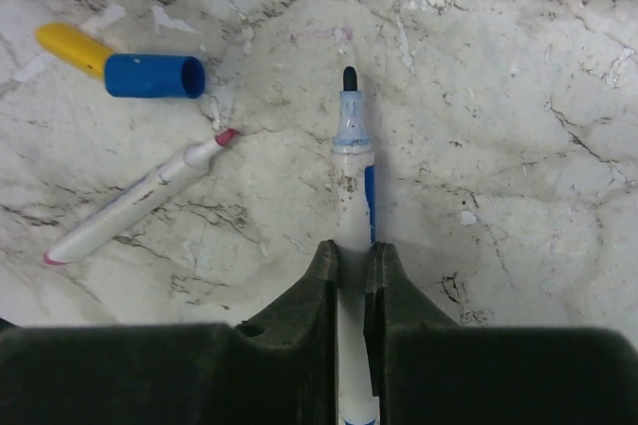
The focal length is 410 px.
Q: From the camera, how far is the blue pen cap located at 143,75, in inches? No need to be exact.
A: 6 in
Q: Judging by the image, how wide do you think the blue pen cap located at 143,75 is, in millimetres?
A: 15 mm
